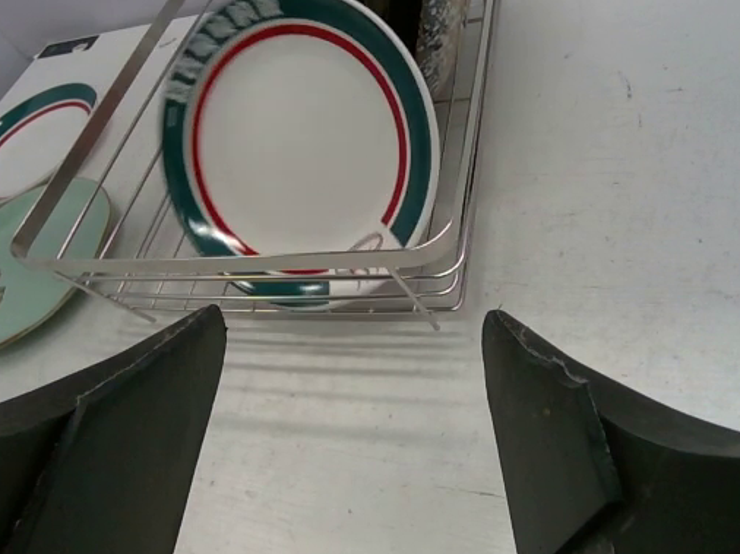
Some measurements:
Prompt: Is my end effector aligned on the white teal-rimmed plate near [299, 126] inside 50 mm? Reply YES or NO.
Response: NO

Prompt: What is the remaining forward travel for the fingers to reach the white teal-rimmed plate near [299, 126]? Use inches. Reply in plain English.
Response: The gripper's remaining advance to be level with the white teal-rimmed plate near [299, 126] is 8.7 in.

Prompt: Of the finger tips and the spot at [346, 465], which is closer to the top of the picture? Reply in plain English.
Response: The finger tips are nearer the top of the picture than the spot at [346, 465].

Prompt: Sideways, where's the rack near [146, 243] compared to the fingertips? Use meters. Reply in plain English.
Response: The side-to-side move that centers the gripper on the rack near [146, 243] is 0.204 m to the left.

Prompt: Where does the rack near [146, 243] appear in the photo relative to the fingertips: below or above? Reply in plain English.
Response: The rack near [146, 243] appears above the fingertips in the photo.

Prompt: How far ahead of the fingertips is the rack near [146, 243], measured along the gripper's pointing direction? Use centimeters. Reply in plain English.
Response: The fingertips would draw even with the rack near [146, 243] after a forward move of 25.6 cm.

